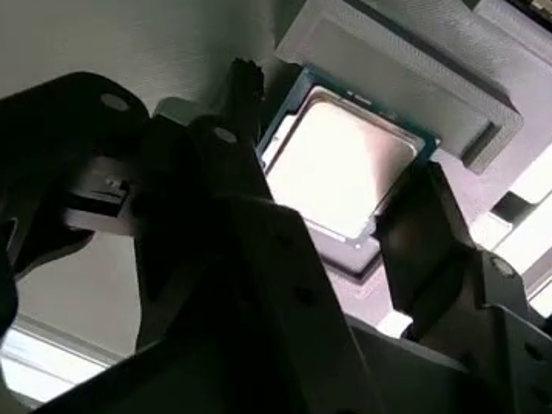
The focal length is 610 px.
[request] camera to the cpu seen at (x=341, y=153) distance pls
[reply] The cpu seen at (x=341, y=153) sits about 143 mm away.
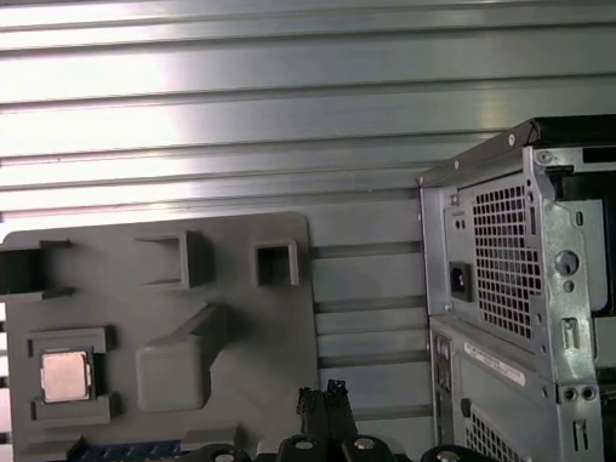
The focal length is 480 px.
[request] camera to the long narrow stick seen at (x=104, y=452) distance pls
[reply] The long narrow stick seen at (x=104, y=452) sits about 329 mm away.
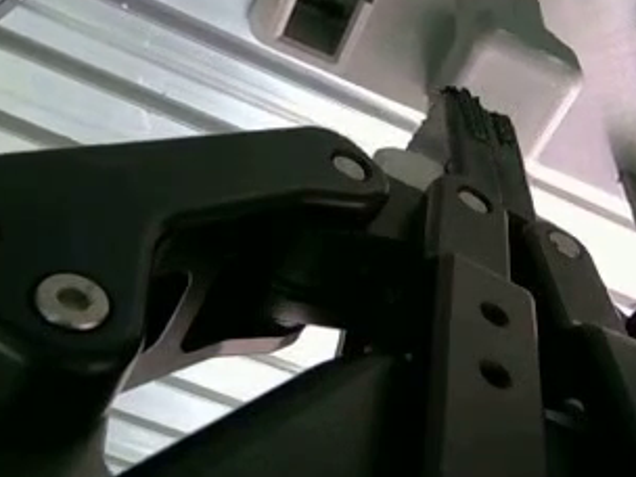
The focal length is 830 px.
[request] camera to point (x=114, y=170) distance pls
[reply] Point (x=114, y=170) sits about 96 mm away.
